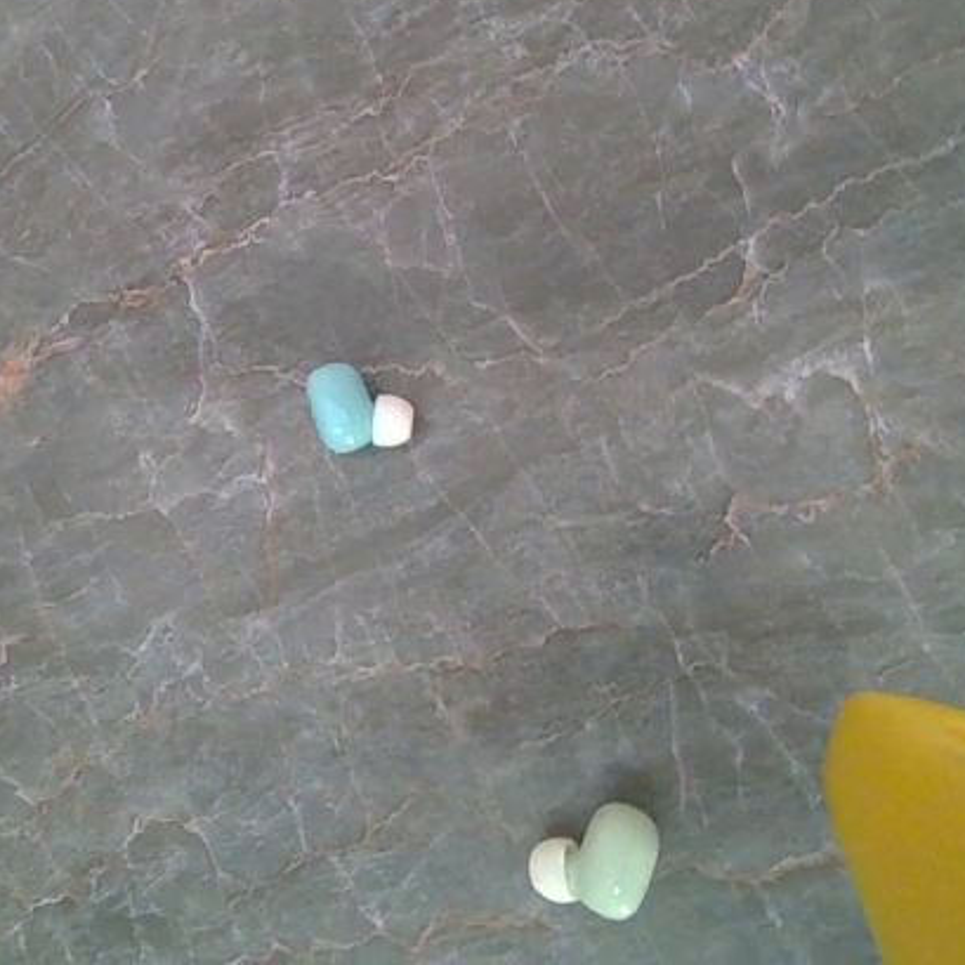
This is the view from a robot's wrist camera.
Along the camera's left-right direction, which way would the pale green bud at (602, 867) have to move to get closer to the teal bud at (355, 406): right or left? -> Left
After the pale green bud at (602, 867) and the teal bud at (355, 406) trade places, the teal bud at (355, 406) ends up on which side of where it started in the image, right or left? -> Right
